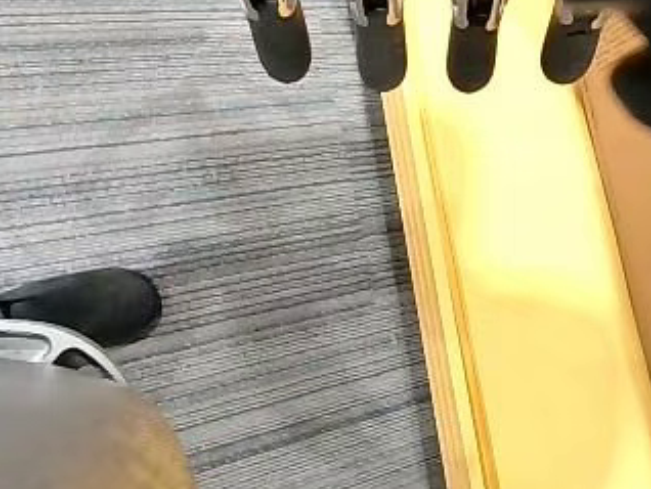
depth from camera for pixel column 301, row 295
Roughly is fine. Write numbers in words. sixty-one centimetres
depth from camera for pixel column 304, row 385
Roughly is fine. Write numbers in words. sixty-one centimetres
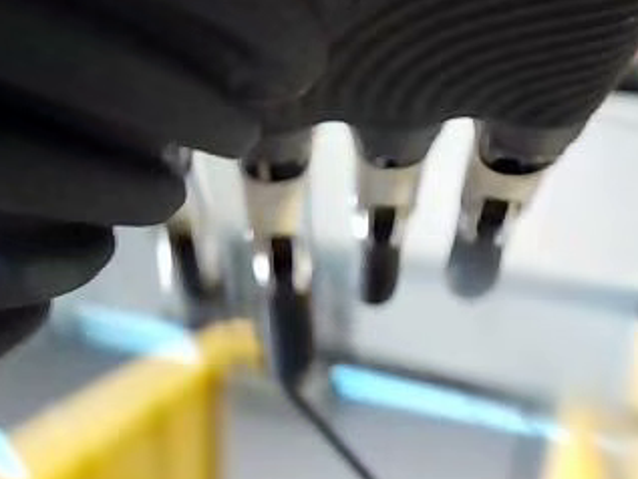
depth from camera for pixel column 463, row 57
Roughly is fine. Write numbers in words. eight centimetres
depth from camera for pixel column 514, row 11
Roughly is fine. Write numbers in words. eight centimetres
